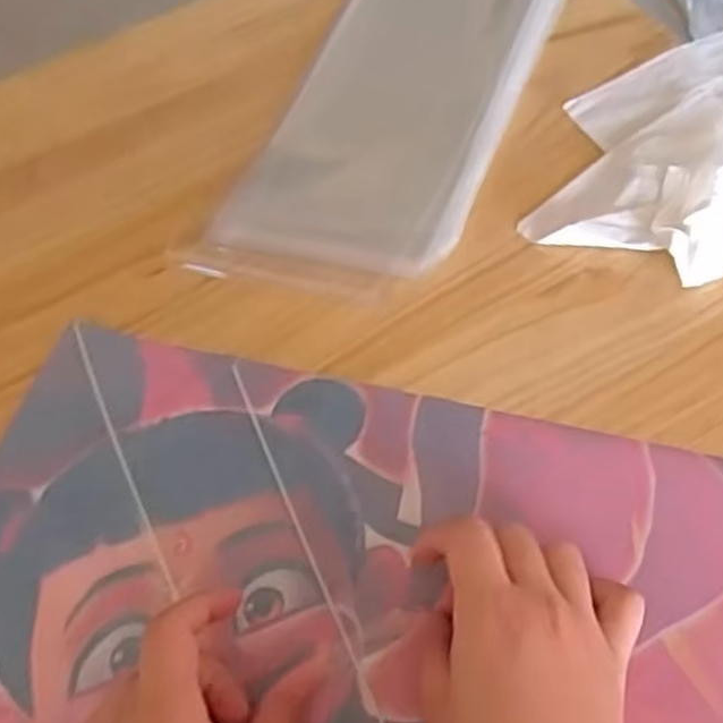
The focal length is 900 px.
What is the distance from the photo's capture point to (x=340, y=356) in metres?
0.537

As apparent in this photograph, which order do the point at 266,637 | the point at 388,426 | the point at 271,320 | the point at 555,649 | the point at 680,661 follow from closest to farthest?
the point at 555,649, the point at 680,661, the point at 266,637, the point at 388,426, the point at 271,320

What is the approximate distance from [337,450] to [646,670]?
19.8cm

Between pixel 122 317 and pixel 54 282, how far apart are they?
5.5 cm

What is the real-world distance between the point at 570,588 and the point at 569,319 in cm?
17.1

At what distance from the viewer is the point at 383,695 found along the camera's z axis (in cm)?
43.4

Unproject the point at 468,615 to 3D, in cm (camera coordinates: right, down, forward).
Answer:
(4.7, 10.7, 38.2)

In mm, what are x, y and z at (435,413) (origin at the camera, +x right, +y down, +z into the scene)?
(43, 28, 503)

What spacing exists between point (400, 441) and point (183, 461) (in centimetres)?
12.0

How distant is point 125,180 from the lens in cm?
63.5

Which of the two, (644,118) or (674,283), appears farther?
(644,118)

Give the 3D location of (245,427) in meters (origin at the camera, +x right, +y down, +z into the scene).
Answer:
(-0.061, 0.036, 0.525)

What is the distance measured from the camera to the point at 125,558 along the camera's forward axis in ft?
1.641

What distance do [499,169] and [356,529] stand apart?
0.817ft

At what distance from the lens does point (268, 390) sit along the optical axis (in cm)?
53.4

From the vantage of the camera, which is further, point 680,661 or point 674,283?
point 674,283

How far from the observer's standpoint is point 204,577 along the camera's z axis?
1.595 ft

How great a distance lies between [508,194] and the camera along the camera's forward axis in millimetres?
563

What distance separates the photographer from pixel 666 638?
418 mm

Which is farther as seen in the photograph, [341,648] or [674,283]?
[674,283]

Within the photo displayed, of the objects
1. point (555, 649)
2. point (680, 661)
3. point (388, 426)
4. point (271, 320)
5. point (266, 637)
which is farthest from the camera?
point (271, 320)

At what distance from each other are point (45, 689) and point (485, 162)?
38.0cm

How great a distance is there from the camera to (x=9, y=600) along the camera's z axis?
504 millimetres
